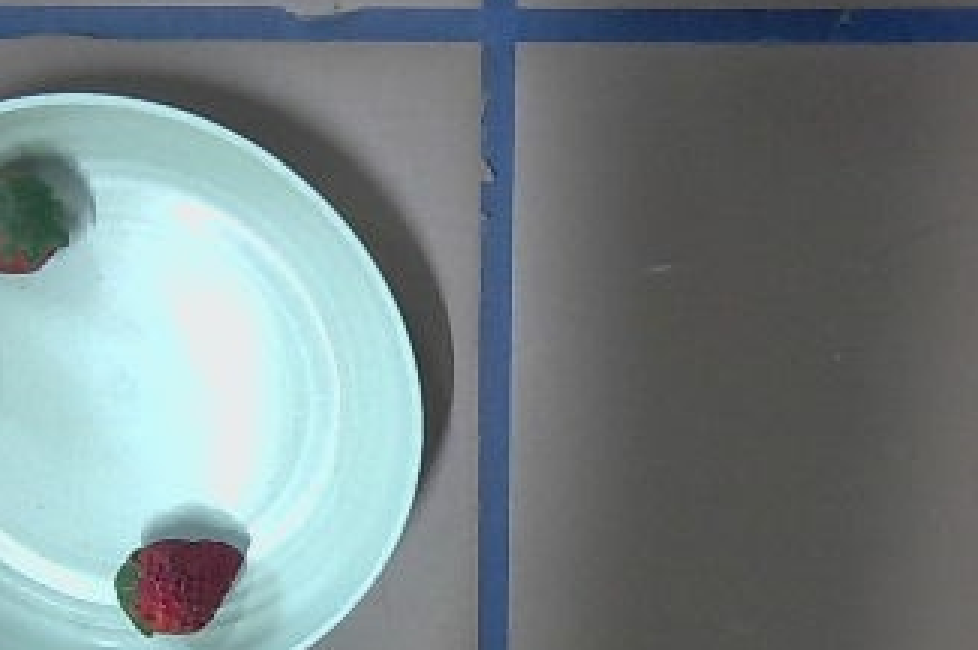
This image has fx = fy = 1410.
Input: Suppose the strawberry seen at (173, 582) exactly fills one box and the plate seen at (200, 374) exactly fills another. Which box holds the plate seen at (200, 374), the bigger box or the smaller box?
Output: the bigger box
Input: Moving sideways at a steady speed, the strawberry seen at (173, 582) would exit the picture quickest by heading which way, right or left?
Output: left
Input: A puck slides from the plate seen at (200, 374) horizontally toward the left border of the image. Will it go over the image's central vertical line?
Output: no
